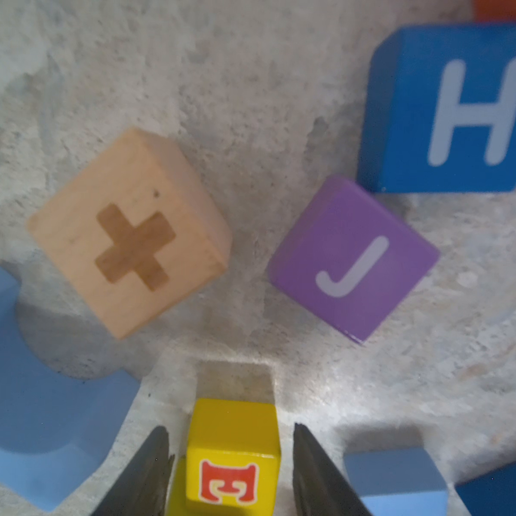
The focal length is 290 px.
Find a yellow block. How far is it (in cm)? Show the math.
Pixel: (234, 452)
Edge pixels: (186, 454), (279, 461)
Apparent span = sqrt((279 - 186)**2 + (461 - 454)**2) = 93 px
Physical span ~ 2.7 cm
Distance = focal length * physical span / apparent span = 290 * 2.7 / 93 = 8.4 cm
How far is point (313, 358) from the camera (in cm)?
9.4
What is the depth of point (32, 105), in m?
0.075
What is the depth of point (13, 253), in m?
0.089
